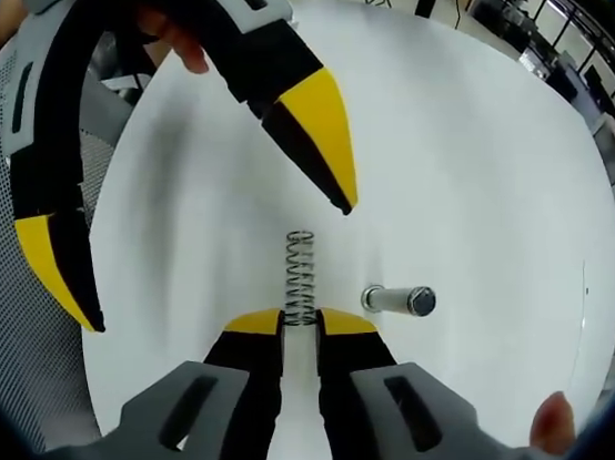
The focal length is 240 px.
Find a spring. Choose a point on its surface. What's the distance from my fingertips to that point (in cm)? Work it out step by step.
Where the fingertips would meet: pixel (298, 317), depth ≈ 12.5 cm
Spring: pixel (300, 267), depth ≈ 12.7 cm
Ahead = object depth - fingertip depth = 12.7 - 12.5 = 0.2 cm
Right of the fingertips ≈ 0.1 cm
Down from the fingertips ≈ -3.0 cm
Distance = √(ahead² + right² + down²) = √(0.2² + 0.1² + (-3.0)²) = 3.0 cm
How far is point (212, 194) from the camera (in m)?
0.15
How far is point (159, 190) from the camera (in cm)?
14.8
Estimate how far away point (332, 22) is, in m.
0.23
